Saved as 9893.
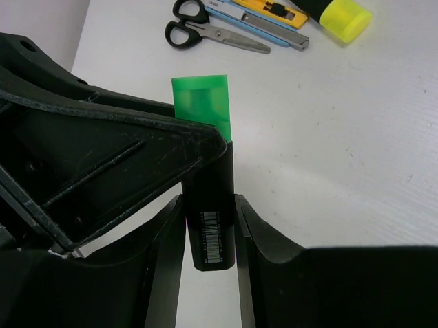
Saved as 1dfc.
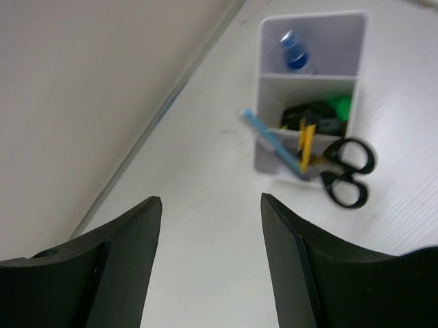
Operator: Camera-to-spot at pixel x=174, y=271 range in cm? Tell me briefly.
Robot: Estimated at 41.9 centimeters.
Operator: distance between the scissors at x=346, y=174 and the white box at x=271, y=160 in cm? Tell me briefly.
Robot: Best guess: 8.6 centimeters.
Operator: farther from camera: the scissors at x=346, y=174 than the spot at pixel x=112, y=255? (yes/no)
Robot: yes
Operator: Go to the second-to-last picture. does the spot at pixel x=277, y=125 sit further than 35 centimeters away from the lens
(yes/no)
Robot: no
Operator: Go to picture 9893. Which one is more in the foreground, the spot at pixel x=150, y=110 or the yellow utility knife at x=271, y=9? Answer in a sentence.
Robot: The spot at pixel x=150, y=110 is closer.
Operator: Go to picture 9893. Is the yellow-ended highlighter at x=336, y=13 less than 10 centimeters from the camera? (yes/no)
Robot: no
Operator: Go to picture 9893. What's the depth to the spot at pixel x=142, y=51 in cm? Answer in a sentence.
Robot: The spot at pixel x=142, y=51 sits about 39.3 centimeters away.
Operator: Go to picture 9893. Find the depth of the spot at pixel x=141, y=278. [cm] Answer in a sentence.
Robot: The camera is 6.1 centimeters from the spot at pixel x=141, y=278.
